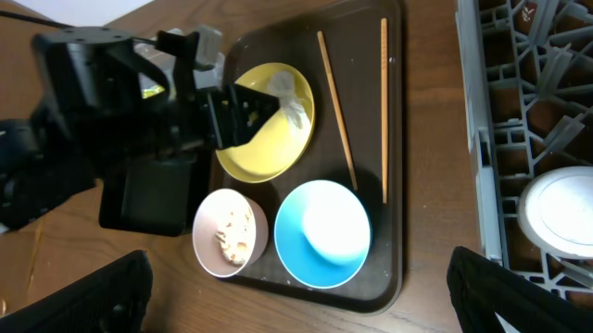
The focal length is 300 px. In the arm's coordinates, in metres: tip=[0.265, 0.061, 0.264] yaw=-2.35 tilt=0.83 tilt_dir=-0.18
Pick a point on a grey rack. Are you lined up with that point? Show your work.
Grey rack: pixel (523, 74)
Going straight down, the gripper lands at: (428, 246)
Offset right in the image ≈ 0.104 m
Offset up in the image ≈ 0.165 m
Image right, in the arm's axes = (cos(yaw), sin(yaw)) = (cos(-2.35), sin(-2.35)) = (-0.703, -0.711)
Image up, in the arm's axes = (-sin(yaw), cos(yaw)) = (0.711, -0.703)
Move = offset right × image right + offset up × image up = 0.104 × (-0.703, -0.711) + 0.165 × (0.711, -0.703) = (0.044, -0.190) m
Target = tip + move = (0.265, 0.061) + (0.044, -0.190) = (0.309, -0.129) m
Distance to move = √(0.044² + (-0.190)²) = 0.195 m
Lined up (within 0.02 m)? 0.195 ≥ 0.02, so no
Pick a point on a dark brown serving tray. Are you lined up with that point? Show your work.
Dark brown serving tray: pixel (283, 43)
Going straight down, the gripper lands at: (428, 246)
Offset right in the image ≈ -0.183 m
Offset up in the image ≈ 0.306 m
Image right, in the arm's axes = (cos(yaw), sin(yaw)) = (cos(-2.35), sin(-2.35)) = (-0.703, -0.711)
Image up, in the arm's axes = (-sin(yaw), cos(yaw)) = (0.711, -0.703)
Move = offset right × image right + offset up × image up = -0.183 × (-0.703, -0.711) + 0.306 × (0.711, -0.703) = (0.346, -0.085) m
Target = tip + move = (0.265, 0.061) + (0.346, -0.085) = (0.611, -0.024) m
Distance to move = √(0.346² + (-0.085)²) = 0.356 m
Lined up (within 0.02 m)? 0.356 ≥ 0.02, so no
